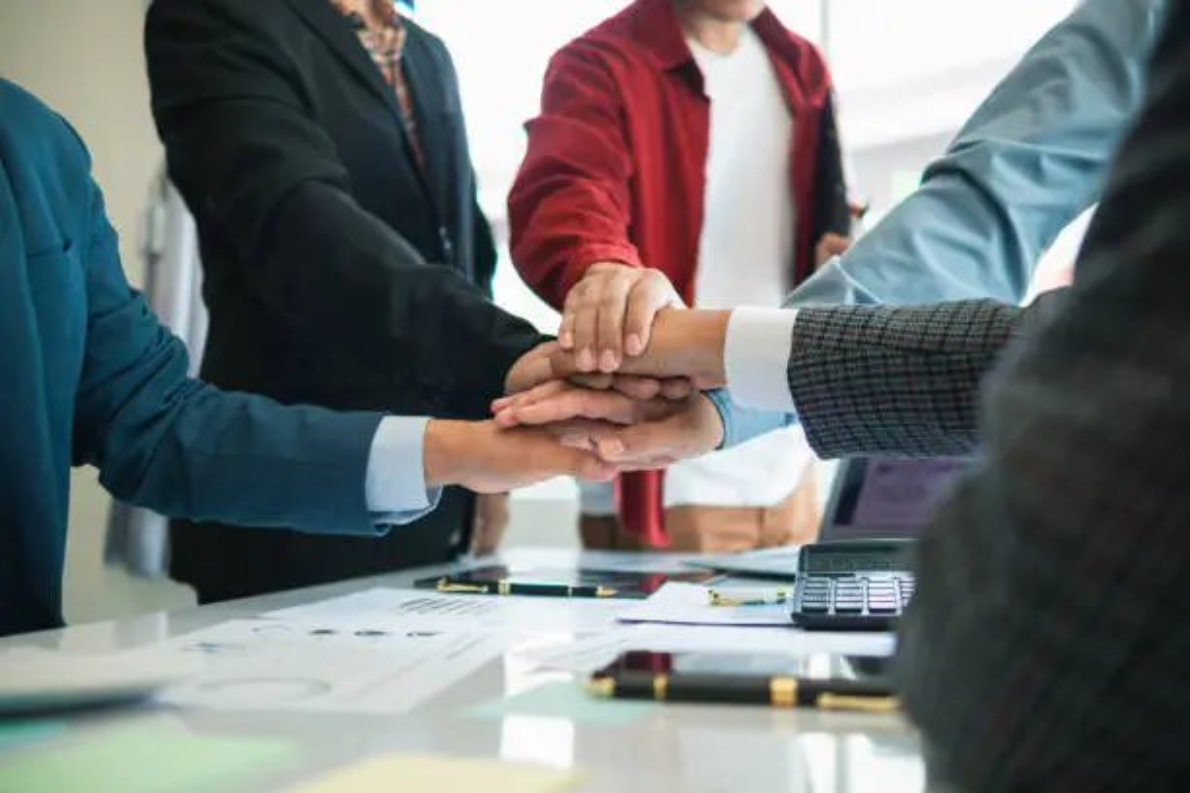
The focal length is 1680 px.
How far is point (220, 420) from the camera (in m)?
1.142
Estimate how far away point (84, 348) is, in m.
1.117
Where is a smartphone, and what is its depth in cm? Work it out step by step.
Pixel: (753, 665)
Endpoints: (601, 669), (885, 665)
Size in pixels = √((885 − 601)² + (669 − 665)²) = 284 px
True size ≈ 13.3 cm
Depth = focal length × true size ÷ size in pixels = 1680 × 13.3 ÷ 284 = 78.7 cm
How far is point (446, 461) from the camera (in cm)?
117.6
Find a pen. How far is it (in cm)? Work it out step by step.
Pixel: (747, 692)
Endpoints: (588, 685), (895, 696)
Size in pixels = √((895 − 588)² + (696 − 685)²) = 307 px
True size ≈ 13.7 cm
Depth = focal length × true size ÷ size in pixels = 1680 × 13.7 ÷ 307 = 75.0 cm
